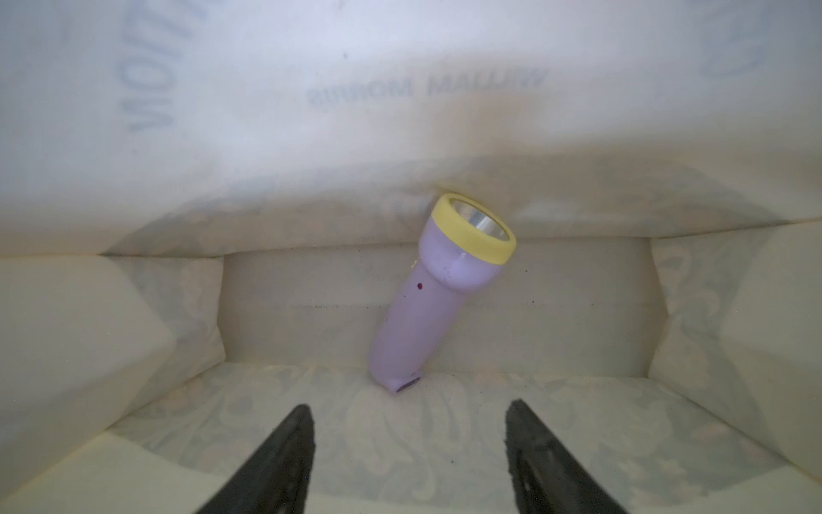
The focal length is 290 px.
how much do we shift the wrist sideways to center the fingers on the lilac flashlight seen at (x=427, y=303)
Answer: 0.3 inches to the right
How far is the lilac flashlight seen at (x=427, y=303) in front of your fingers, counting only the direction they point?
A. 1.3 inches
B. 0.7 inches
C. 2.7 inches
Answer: C
